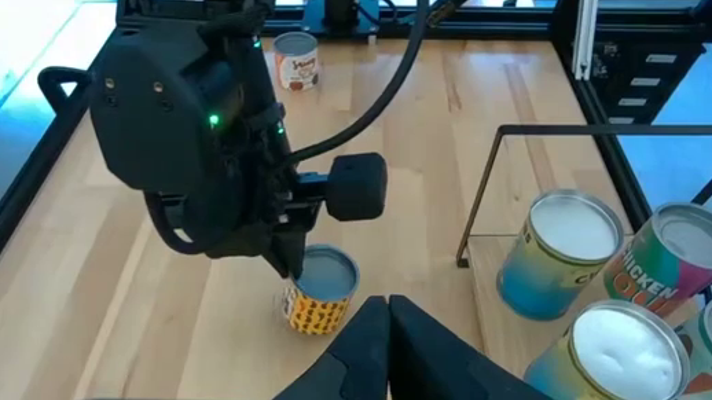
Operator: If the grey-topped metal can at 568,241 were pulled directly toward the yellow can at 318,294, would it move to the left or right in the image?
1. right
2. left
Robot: 2
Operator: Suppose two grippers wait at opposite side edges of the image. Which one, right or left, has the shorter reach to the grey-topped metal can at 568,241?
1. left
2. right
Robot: 2
